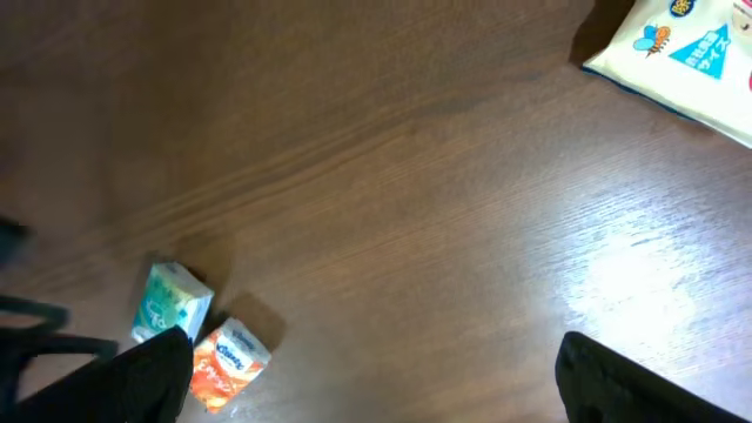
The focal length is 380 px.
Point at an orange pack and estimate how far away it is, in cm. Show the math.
Position in the image: (230, 356)
Endpoints: (192, 391), (254, 337)
Apparent size = √((254 − 192)² + (391 − 337)²) = 82 px
Physical size ≈ 7.7 cm
Distance = focal length × physical size / apparent size = 380 × 7.7 / 82 = 35.7 cm
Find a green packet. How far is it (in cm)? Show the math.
Position in the image: (173, 306)
Endpoints: (143, 298), (204, 317)
Apparent size = √((204 − 143)² + (317 − 298)²) = 64 px
Physical size ≈ 5.2 cm
Distance = focal length × physical size / apparent size = 380 × 5.2 / 64 = 30.9 cm
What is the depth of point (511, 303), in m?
0.321
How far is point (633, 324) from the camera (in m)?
0.318
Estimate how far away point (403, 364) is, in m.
0.345
